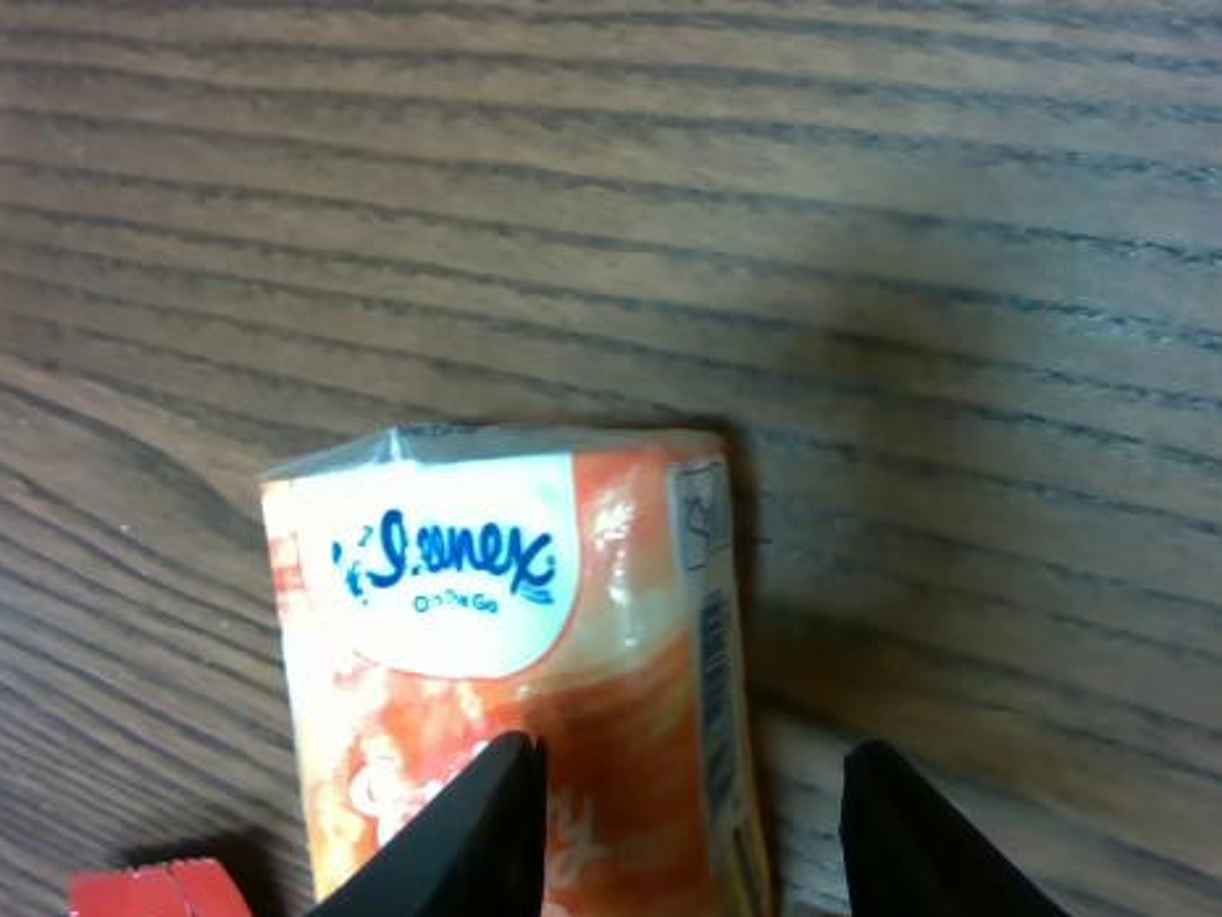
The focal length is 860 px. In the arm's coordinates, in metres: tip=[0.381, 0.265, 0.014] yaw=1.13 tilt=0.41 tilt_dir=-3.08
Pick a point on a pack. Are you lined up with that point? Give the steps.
Pack: at (500, 631)
Going straight down, the gripper lands at: (700, 781)
Gap right in the picture ~ -0.022 m
Gap up in the picture ~ 0.016 m
Picture right, in the arm's axes = (cos(yaw), sin(yaw)) = (cos(1.13), sin(1.13)) = (0.427, 0.904)
Picture up, in the arm's axes = (-sin(yaw), cos(yaw)) = (-0.904, 0.427)
Move = gap right * picture right + gap up * picture up = -0.022 * (0.427, 0.904) + 0.016 * (-0.904, 0.427) = (-0.024, -0.013) m
New position = tip + move = (0.381, 0.265) + (-0.024, -0.013) = (0.357, 0.252) m
Distance to move = sqrt((-0.024)**2 + (-0.013)**2) = 0.027 m
Lined up (within 0.02 m)? 0.027 >= 0.02, so no
